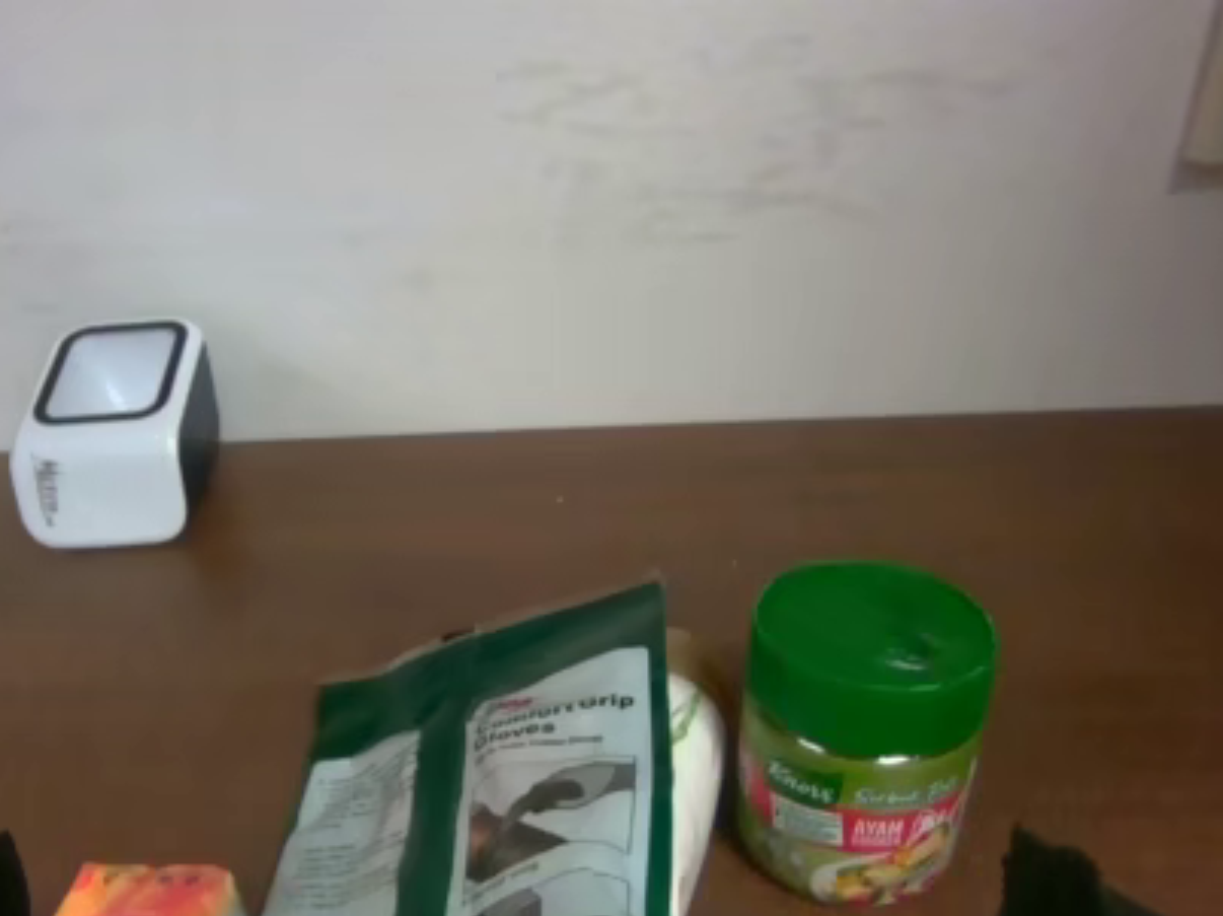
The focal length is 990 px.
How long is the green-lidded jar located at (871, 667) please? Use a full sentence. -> End to end, the green-lidded jar located at (871, 667) spans about 10.0cm.
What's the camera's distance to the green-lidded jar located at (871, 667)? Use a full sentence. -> The green-lidded jar located at (871, 667) lies at roughly 26.2cm from the camera.
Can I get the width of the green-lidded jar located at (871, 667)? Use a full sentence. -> The span of the green-lidded jar located at (871, 667) from edge to edge is 6.1cm.
